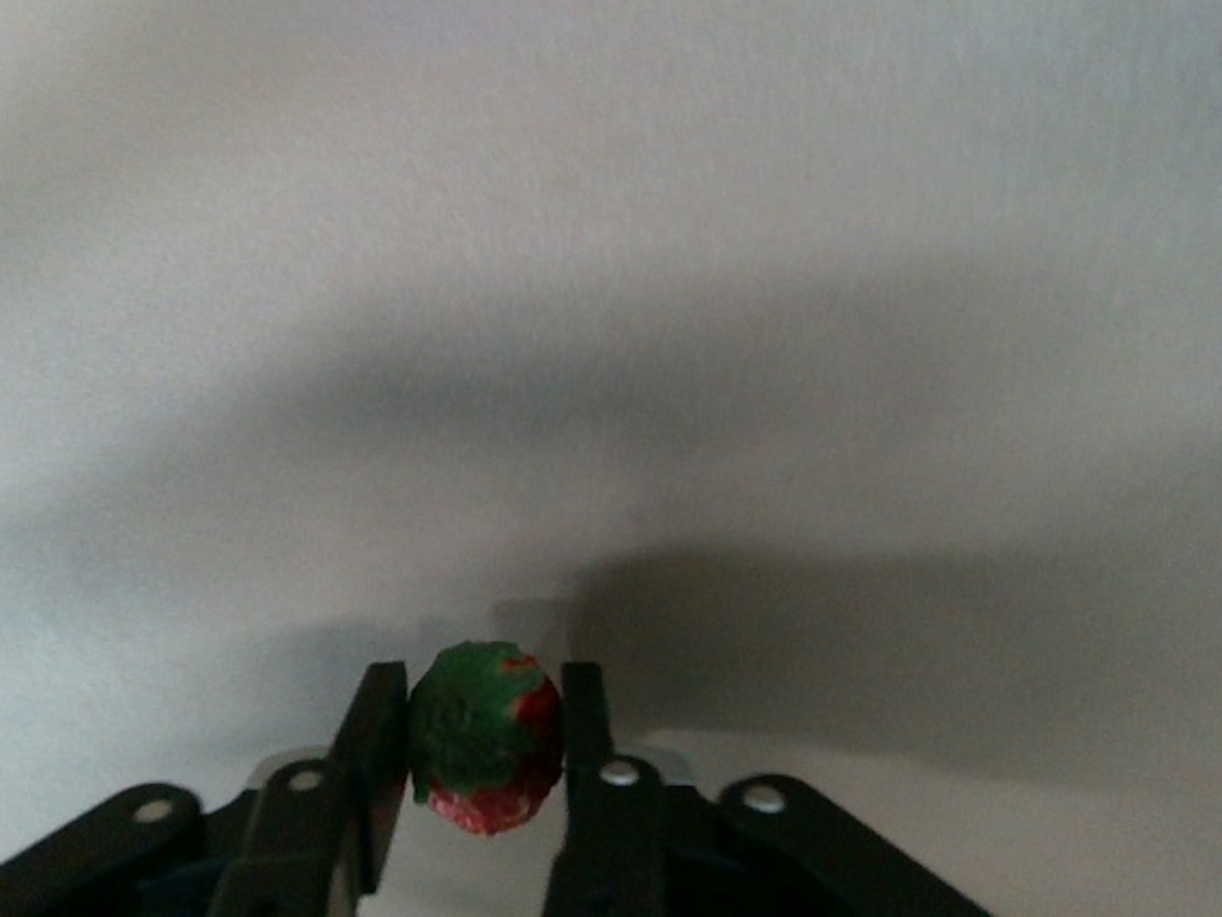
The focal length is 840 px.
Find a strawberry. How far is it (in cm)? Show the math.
Pixel: (482, 737)
Opposite edges: (485, 642), (485, 836)
Span in the image = 836 − 642 = 194 px
Real span ≈ 3.3 cm
Depth = focal length × real span ÷ span in the image = 840 × 3.3 ÷ 194 = 14.3 cm
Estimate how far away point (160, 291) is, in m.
0.19
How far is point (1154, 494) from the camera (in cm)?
12.2
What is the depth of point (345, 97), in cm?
16.0
